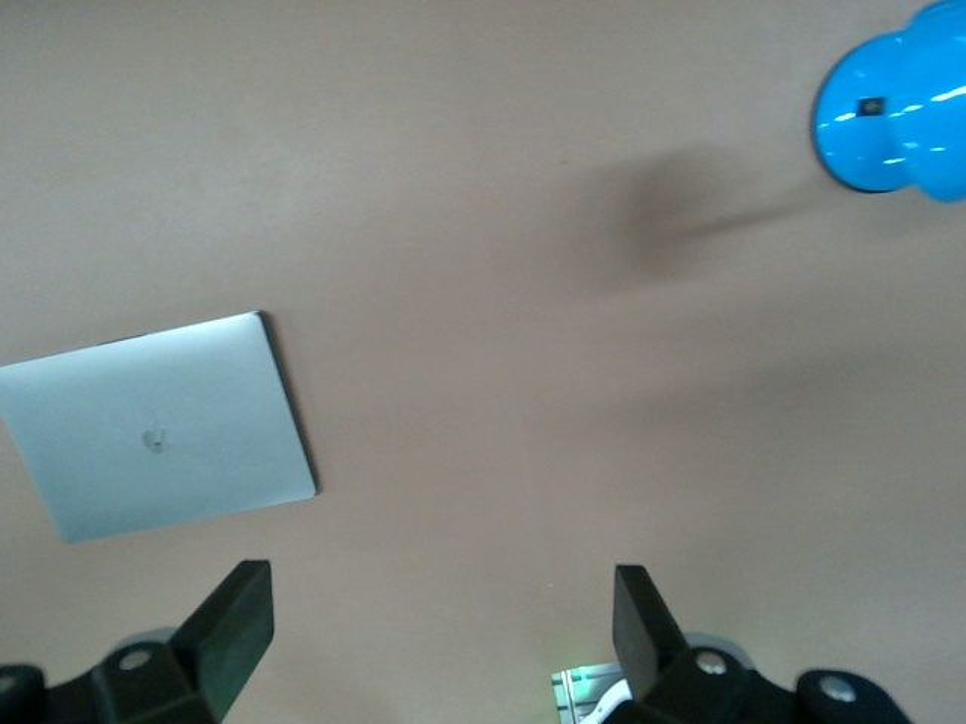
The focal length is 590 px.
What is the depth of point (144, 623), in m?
0.693
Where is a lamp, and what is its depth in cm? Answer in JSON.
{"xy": [891, 106], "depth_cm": 35.7}
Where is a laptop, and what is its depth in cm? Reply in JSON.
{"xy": [162, 429], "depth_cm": 62.5}
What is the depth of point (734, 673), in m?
0.101
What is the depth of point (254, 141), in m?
0.562
